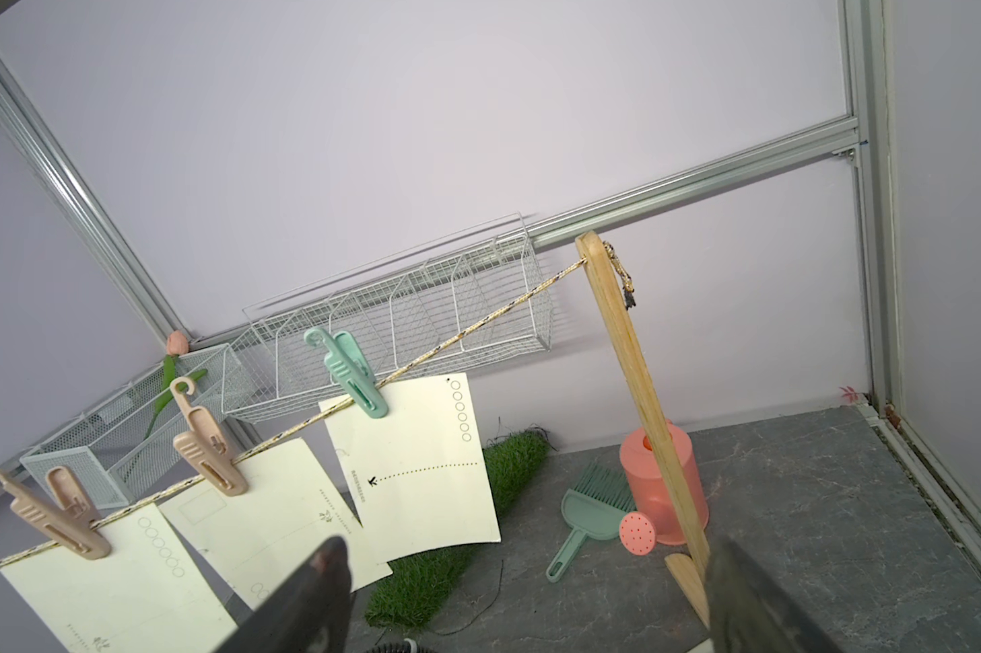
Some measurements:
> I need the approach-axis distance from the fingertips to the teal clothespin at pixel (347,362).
Something like 17.3 cm.
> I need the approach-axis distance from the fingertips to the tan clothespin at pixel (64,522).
Something like 11.9 cm.
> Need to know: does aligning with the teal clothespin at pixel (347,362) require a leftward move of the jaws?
yes
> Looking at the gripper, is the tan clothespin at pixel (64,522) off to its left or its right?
The answer is left.
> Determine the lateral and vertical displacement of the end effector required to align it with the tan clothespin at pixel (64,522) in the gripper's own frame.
The gripper should go 27.0 cm left and 13.5 cm down.
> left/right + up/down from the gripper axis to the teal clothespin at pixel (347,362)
You'd move 11.1 cm left and 6.5 cm down.
